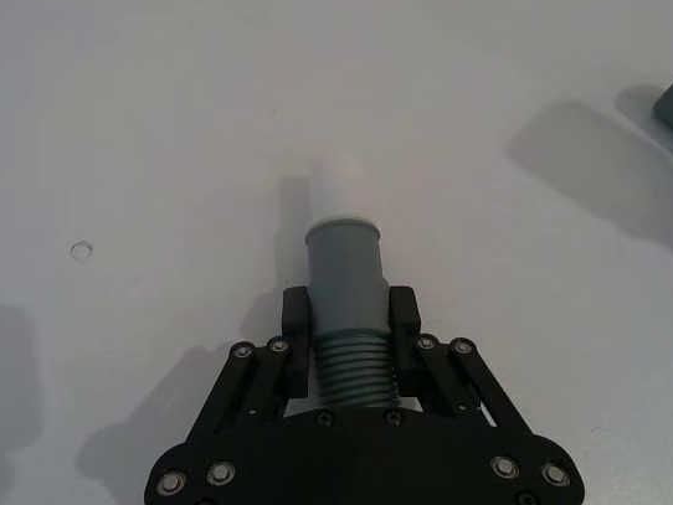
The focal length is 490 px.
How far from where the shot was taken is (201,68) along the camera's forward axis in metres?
0.205

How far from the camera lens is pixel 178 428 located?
5.90 inches

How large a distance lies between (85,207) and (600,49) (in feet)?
0.847

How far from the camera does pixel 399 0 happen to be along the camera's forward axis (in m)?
0.243

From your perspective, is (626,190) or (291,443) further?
(626,190)

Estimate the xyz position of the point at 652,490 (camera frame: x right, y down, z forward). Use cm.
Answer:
(10.6, 8.0, 16.4)

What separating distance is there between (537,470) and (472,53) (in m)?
0.197

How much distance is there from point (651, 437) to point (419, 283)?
9.7cm

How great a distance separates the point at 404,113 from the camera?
0.700ft

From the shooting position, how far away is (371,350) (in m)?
0.150

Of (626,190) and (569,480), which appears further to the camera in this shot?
(626,190)

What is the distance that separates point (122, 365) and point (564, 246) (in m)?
0.171

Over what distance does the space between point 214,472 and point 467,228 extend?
133 millimetres

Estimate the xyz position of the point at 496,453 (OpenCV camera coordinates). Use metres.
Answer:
(0.035, 0.044, 0.107)

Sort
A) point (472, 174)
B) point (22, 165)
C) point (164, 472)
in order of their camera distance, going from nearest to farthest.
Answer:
point (164, 472), point (22, 165), point (472, 174)

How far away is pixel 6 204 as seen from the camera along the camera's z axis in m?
0.168

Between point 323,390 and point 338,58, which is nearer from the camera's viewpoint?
point 323,390

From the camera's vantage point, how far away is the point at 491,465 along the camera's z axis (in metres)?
0.104

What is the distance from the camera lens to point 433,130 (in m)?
0.212

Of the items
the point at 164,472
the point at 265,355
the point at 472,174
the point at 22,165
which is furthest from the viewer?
the point at 472,174

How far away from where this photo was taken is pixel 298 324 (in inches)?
6.07

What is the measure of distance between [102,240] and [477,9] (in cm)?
21.3

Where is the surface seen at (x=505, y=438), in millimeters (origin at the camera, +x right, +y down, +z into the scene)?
(38, 42, 110)
